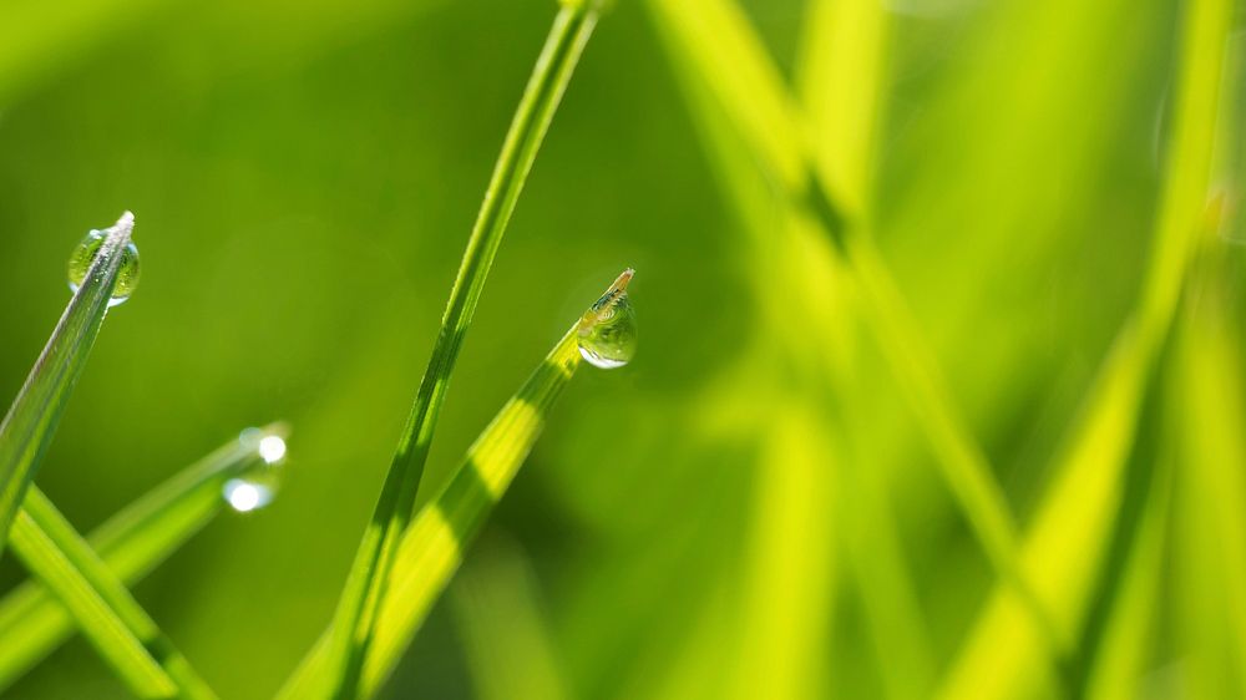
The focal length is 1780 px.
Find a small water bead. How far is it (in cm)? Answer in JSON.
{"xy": [609, 328], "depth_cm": 6.0}
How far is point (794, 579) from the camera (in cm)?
7.9
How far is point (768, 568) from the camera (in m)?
0.080
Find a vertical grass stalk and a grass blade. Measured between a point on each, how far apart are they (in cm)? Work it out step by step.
Vertical grass stalk: at (454, 517), depth ≈ 5.7 cm
Grass blade: at (100, 603), depth ≈ 5.5 cm
Offset across the image ≈ 1.1 cm
Depth offset = 5.7 - 5.5 = 0.2 cm
Distance = √(offset across the image² + depth offset²) = √(1.1² + 0.2²) = 1.1 cm
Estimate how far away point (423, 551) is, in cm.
5.8
